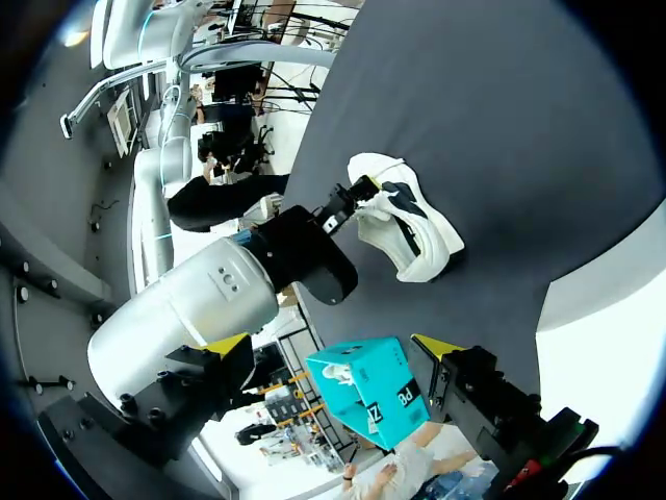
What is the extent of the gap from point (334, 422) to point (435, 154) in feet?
12.631

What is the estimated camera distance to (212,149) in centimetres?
272.1

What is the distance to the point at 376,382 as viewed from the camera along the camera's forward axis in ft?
1.475

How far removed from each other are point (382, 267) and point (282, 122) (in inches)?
112.36

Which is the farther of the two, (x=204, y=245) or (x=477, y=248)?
(x=204, y=245)

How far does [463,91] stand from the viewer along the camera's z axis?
0.218 metres

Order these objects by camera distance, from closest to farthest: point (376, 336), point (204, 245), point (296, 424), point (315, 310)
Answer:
point (376, 336) < point (315, 310) < point (296, 424) < point (204, 245)

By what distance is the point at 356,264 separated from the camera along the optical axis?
0.599m

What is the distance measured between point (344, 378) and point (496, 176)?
69.2cm

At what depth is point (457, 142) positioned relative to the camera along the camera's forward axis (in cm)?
26.7

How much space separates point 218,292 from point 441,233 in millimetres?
329

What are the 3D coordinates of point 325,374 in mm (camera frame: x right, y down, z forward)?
(-22, 433, 718)

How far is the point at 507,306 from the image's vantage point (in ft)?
0.842

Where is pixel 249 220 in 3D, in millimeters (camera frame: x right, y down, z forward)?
(-1185, -506, 3002)

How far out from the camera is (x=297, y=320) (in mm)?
3383

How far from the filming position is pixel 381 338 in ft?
1.906

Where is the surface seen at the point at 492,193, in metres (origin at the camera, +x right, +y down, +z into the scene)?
(0.233, -0.089, 0.245)

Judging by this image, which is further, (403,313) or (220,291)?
(403,313)

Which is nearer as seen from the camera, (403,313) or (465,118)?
(465,118)

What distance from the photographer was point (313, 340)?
3328 mm

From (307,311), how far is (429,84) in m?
1.039

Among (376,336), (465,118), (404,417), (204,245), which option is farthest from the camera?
(204,245)

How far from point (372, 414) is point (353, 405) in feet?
1.363
